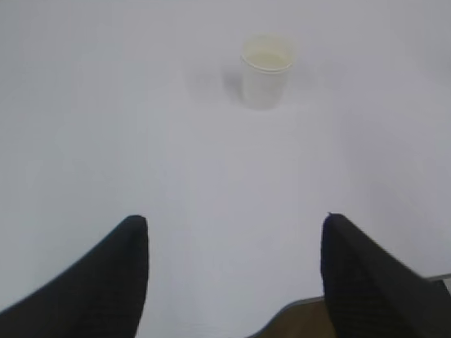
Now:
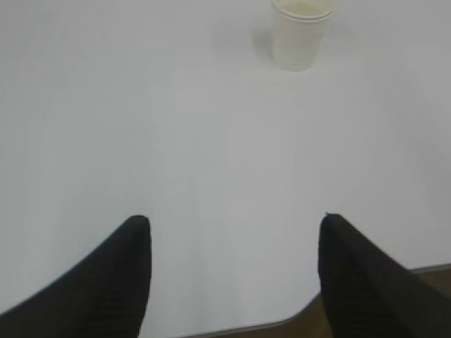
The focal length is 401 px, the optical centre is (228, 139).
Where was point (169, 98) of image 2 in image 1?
[150, 136]
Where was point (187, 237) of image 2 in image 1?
[164, 266]
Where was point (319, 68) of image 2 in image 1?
[283, 109]
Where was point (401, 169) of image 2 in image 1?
[350, 203]
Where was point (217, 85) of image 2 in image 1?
[193, 124]
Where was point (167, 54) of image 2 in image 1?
[148, 94]
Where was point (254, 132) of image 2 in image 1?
[225, 169]
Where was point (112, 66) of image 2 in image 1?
[97, 105]
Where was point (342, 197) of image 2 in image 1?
[300, 228]
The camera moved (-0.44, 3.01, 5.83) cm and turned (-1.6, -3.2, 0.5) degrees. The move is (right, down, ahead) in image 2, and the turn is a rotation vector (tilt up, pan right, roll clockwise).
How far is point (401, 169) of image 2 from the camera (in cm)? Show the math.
Same point in image 1: (350, 203)
Lens distortion: small
With the camera's turn undone = (350, 203) rotated by (1.6, 3.2, -0.5) degrees = (375, 191)
Parallax in x = 375 − 401 = -26 px
Pixels from centre = 375 − 228 = 147 px
Depth = (focal length × move right − pixels from centre × move ahead) ÷ parallax = (401 × (-0.44) − 147 × 5.83) ÷ (-26) = (-176.44 − 857.01) ÷ (-26) = -1033.45 ÷ (-26) = 39.7 cm
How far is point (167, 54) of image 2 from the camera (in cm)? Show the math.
Same point in image 1: (148, 94)
Lens distortion: small
With the camera's turn undone = (148, 94) rotated by (1.6, 3.2, -0.5) degrees = (170, 84)
Parallax in y = 84 − 54 = 30 px
Pixels from centre = 84 − 139 = -55 px
Depth = (focal length × move down − pixels from centre × move ahead) ÷ parallax = (401 × 3.01 − (-55) × 5.83) ÷ 30 = (1207.01 − (-320.65)) ÷ 30 = 1527.66 ÷ 30 = 50.9 cm
